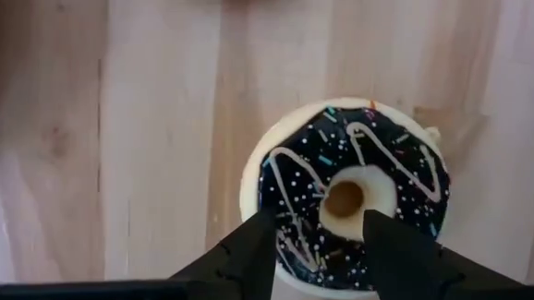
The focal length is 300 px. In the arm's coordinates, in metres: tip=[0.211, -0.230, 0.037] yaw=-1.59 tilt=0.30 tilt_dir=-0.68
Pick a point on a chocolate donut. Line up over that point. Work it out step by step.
Chocolate donut: pixel (354, 193)
Spot straight below the gripper: (315, 212)
Error right in the picture ≈ 0.019 m
Error up in the picture ≈ 0.005 m
Picture right, in the arm's axes = (cos(yaw), sin(yaw)) = (cos(-1.59), sin(-1.59)) = (-0.019, -1.000)
Picture up, in the arm's axes = (-sin(yaw), cos(yaw)) = (1.000, -0.019)
Move = error right × picture right + error up × picture up = 0.019 × (-0.019, -1.000) + 0.005 × (1.000, -0.019) = (0.005, -0.019) m
Target = tip + move = (0.211, -0.230) + (0.005, -0.019) = (0.216, -0.249) m
Distance to move = √(0.005² + (-0.019)²) = 0.01965 m
Lined up already (within 0.02 m)? 0.01965 < 0.02, so yes
